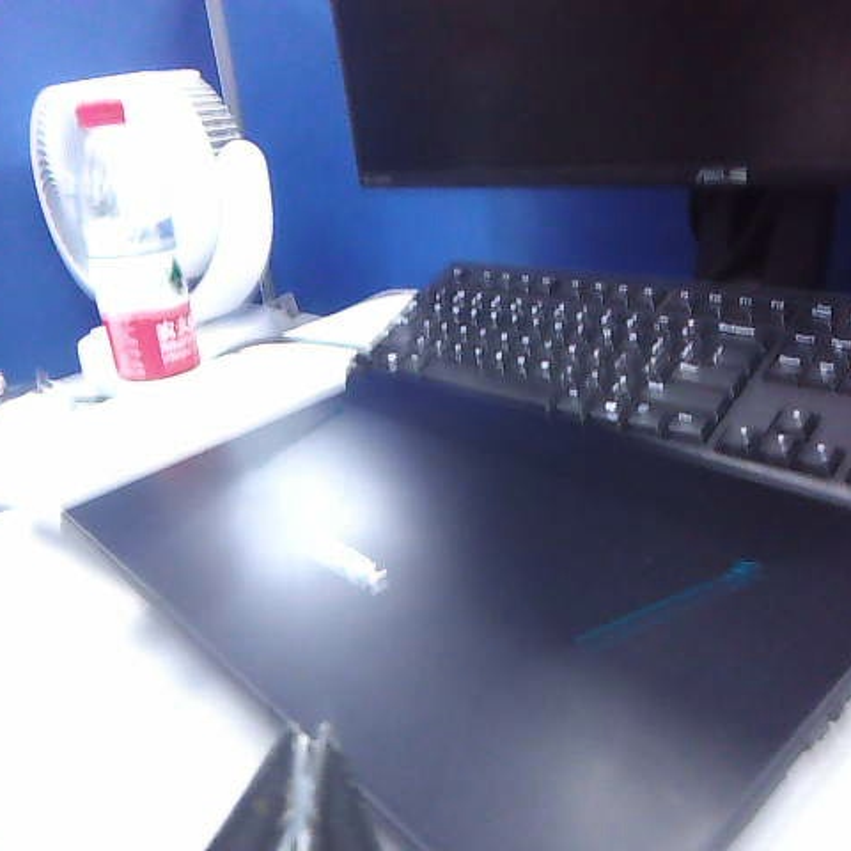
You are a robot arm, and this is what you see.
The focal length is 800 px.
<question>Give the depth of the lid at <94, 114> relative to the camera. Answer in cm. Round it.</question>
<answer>54 cm from the camera.</answer>
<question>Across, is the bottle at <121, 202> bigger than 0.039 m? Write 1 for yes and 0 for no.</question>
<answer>1</answer>
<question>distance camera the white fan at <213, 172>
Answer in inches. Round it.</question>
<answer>30 in.</answer>
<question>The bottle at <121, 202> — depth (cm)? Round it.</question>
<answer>It's about 54 cm away.</answer>
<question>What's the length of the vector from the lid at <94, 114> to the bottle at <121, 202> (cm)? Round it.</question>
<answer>It's about 6 cm.</answer>
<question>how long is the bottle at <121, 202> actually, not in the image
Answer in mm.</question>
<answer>It measures roughly 186 mm.</answer>
